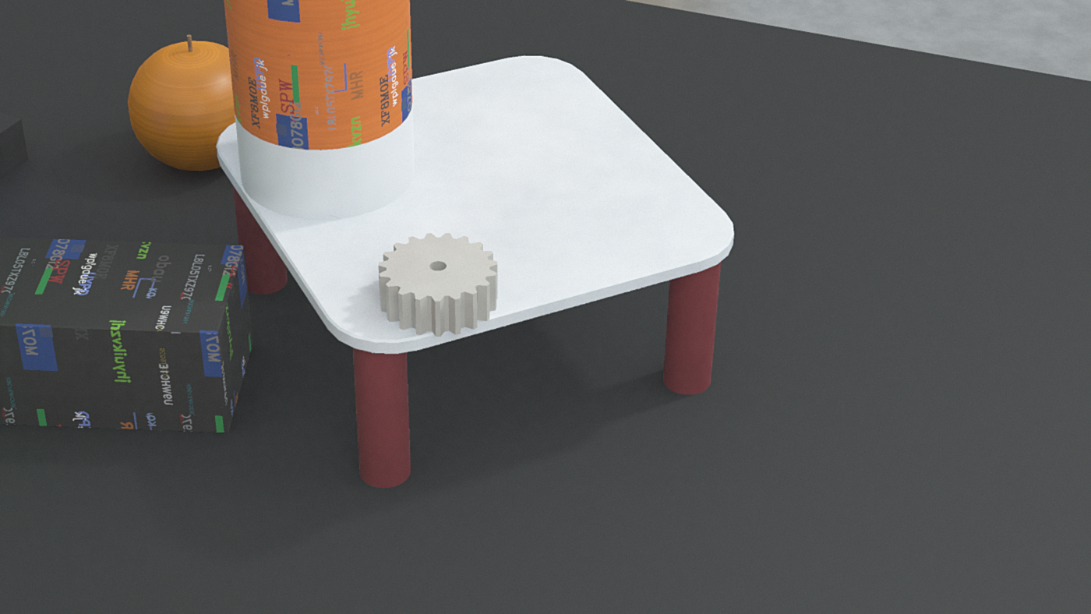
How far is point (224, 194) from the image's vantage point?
1117mm

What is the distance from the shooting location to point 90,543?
876 mm

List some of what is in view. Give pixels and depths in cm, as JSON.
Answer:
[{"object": "gear", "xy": [438, 284], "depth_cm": 85.3}]

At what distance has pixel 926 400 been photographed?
97.1 centimetres

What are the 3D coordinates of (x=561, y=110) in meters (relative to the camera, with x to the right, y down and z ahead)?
(0.009, -0.106, 1.018)

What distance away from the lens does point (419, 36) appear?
1279mm

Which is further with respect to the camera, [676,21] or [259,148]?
[676,21]

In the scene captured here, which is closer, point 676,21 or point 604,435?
point 604,435

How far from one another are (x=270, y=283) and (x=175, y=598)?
234mm

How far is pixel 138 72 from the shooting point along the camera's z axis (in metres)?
1.111

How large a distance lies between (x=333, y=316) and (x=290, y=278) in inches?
7.49

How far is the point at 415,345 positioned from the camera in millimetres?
856

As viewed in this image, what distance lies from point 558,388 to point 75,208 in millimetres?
324

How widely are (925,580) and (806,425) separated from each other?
0.384ft

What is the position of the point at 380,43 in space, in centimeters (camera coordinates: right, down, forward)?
(-7.7, -12.4, 88.7)

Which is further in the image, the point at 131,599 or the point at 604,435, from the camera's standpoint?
the point at 604,435

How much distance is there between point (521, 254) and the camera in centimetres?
90.8

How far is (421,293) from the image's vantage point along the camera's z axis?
2.779 ft
